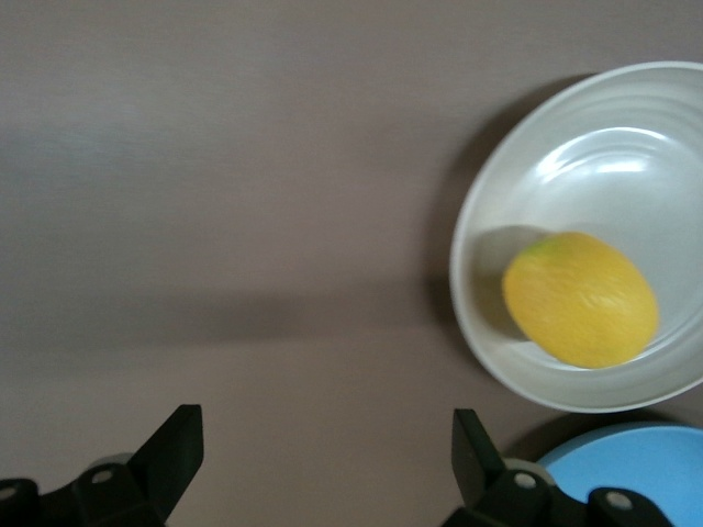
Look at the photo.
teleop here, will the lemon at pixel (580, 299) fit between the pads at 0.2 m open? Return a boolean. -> True
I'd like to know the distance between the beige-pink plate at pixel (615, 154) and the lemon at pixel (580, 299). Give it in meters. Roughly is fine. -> Around 0.09 m, point to point.
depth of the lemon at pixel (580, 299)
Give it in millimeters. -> 205 mm from the camera.
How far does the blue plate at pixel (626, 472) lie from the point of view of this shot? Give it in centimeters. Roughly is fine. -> The camera is 30 cm from the blue plate at pixel (626, 472).
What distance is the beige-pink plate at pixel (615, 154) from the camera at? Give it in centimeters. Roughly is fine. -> Its depth is about 23 cm.
